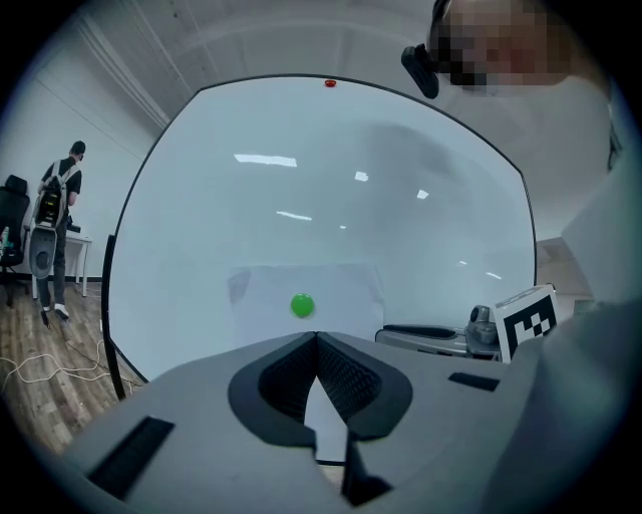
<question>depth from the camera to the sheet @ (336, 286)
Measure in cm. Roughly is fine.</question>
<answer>20</answer>
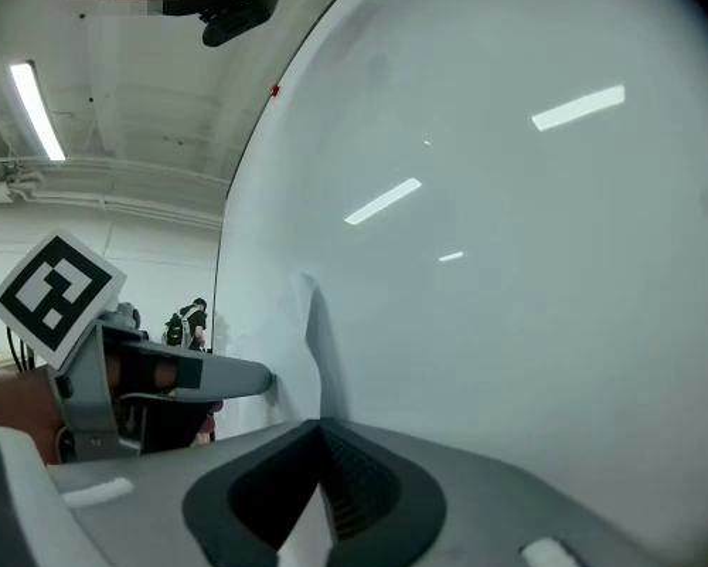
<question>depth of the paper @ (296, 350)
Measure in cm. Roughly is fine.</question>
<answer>14</answer>
